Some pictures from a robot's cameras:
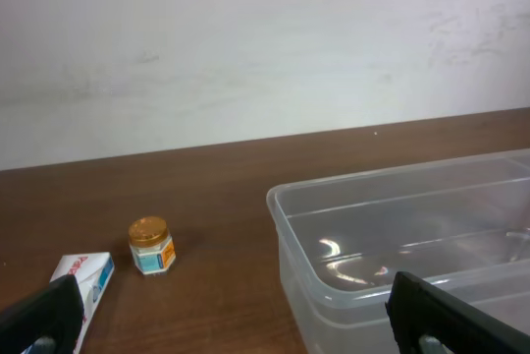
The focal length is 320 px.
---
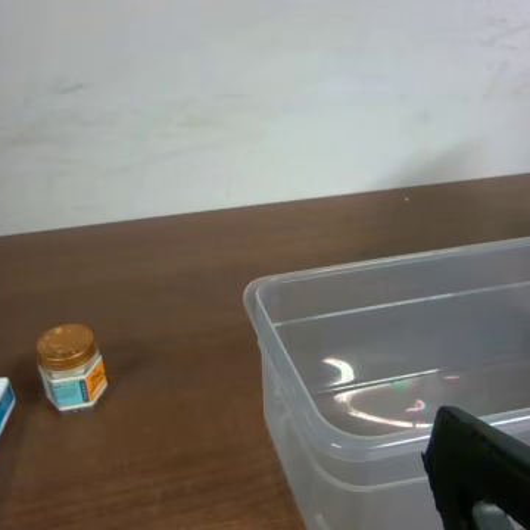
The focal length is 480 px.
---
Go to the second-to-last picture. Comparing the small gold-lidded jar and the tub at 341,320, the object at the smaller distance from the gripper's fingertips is the tub.
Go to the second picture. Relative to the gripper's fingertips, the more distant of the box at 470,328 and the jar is the box.
